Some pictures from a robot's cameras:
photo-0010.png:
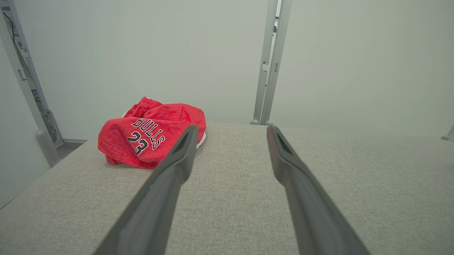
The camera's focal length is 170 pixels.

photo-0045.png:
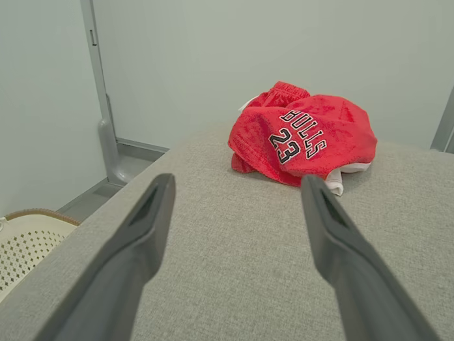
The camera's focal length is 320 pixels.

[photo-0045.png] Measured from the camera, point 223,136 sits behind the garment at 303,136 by 14.6 cm.
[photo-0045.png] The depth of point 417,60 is 70.2 cm.
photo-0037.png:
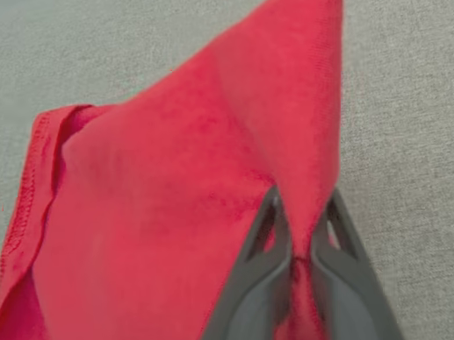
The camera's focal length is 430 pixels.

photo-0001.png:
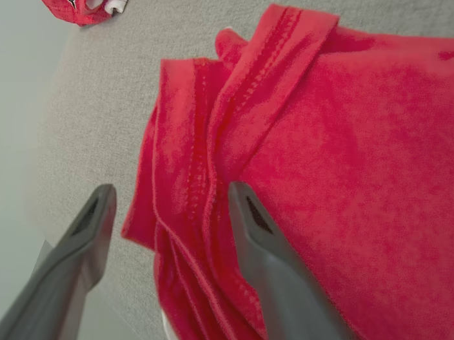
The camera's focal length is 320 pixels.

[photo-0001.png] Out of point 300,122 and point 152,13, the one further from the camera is point 152,13.
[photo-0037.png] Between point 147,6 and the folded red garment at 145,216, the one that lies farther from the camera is point 147,6.
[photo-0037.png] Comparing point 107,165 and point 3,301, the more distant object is point 3,301.
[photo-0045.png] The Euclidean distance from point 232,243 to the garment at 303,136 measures 15.1 cm.
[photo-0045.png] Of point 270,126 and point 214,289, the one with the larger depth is point 270,126.
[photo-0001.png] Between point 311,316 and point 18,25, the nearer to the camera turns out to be point 311,316.
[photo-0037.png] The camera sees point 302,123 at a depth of 9.5 cm.
